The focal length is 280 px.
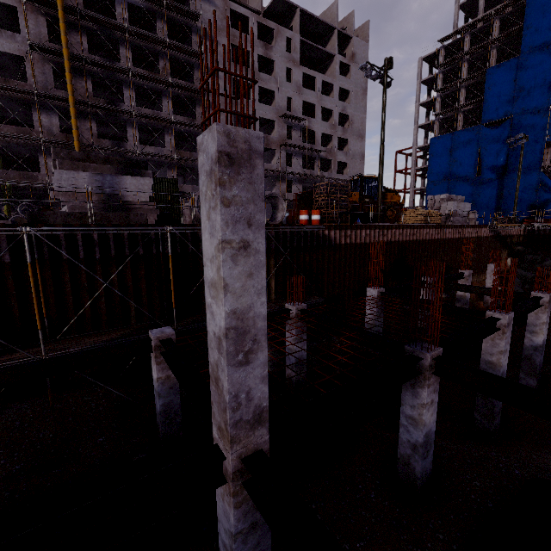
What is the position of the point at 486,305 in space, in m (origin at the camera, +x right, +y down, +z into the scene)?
(17.12, 2.41, 22.31)

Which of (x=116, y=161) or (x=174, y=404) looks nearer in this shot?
(x=174, y=404)

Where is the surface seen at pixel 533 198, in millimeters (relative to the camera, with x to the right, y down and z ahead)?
(37291, -11144, 39844)

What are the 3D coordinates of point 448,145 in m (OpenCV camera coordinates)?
(30.32, -22.80, 48.16)

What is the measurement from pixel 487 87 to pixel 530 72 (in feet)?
16.7

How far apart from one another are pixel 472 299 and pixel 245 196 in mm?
26812

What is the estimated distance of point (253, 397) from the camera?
3666 mm

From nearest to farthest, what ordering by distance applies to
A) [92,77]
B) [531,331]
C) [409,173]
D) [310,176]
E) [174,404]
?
[174,404]
[531,331]
[92,77]
[310,176]
[409,173]

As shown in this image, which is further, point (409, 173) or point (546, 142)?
point (409, 173)

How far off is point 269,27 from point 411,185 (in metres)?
37.2

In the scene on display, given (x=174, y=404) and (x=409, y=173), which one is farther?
(x=409, y=173)

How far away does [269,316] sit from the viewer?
10141 millimetres

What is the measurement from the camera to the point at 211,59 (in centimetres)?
303

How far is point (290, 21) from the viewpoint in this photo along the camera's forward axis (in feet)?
139

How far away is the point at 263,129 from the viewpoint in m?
44.3

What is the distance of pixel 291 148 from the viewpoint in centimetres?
4272

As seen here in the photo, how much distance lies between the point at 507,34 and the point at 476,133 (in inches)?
529

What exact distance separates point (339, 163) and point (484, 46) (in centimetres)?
2709

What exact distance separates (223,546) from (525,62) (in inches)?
2400

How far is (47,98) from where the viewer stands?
26.2m

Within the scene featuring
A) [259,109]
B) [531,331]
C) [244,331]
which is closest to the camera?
[244,331]

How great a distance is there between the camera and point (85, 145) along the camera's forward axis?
27.3 meters

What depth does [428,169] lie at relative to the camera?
51.4 m
